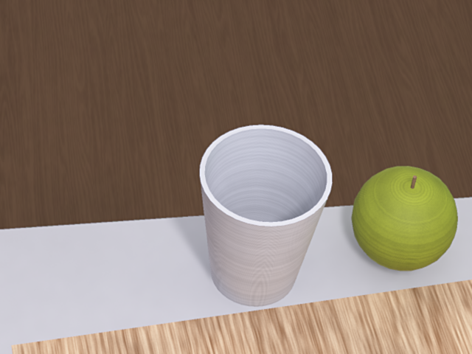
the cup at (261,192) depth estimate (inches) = 36.7
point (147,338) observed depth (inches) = 35.7
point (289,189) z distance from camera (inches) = 36.3
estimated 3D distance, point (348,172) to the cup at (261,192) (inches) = 47.2
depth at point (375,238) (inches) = 36.2
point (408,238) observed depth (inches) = 35.9
